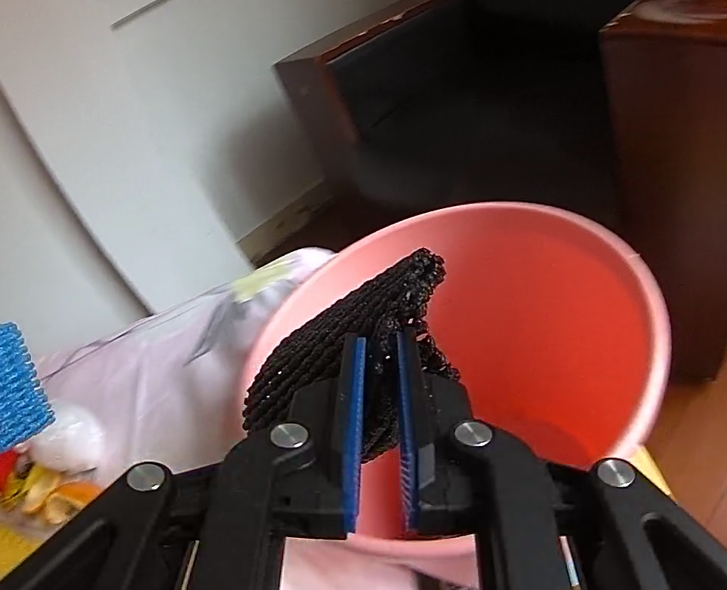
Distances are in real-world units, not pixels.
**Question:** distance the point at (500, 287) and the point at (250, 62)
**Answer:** ~117.5 cm

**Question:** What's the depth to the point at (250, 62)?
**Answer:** ~119.1 cm

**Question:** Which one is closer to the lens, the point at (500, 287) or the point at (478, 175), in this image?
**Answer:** the point at (500, 287)

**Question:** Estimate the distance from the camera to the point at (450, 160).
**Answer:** ~70.8 cm

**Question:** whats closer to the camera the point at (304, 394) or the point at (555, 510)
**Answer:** the point at (555, 510)

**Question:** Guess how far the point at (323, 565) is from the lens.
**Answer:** ~22.2 cm

